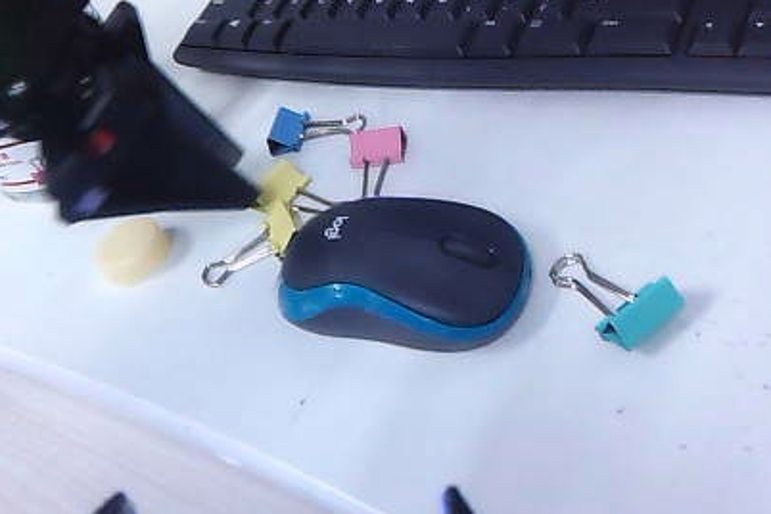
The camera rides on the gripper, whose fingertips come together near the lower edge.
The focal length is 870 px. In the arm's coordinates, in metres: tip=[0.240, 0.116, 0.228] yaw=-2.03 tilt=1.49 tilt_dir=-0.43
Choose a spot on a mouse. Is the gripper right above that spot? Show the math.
Mouse: at (407, 271)
Going straight down, the gripper lands: below the picture
Offset right in the picture ≈ -0.022 m
Offset up in the picture ≈ 0.168 m
Picture right, in the arm's axes = (cos(yaw), sin(yaw)) = (cos(-2.03), sin(-2.03)) = (-0.443, -0.896)
Picture up, in the arm's axes = (-sin(yaw), cos(yaw)) = (0.896, -0.443)
Move = offset right × picture right + offset up × picture up = -0.022 × (-0.443, -0.896) + 0.168 × (0.896, -0.443) = (0.160, -0.055) m
Target = tip + move = (0.240, 0.116) + (0.160, -0.055) = (0.400, 0.061) m
Distance to move = √(0.160² + (-0.055)²) = 0.169 m
Lined up (within 0.02 m)? 0.169 ≥ 0.02, so no
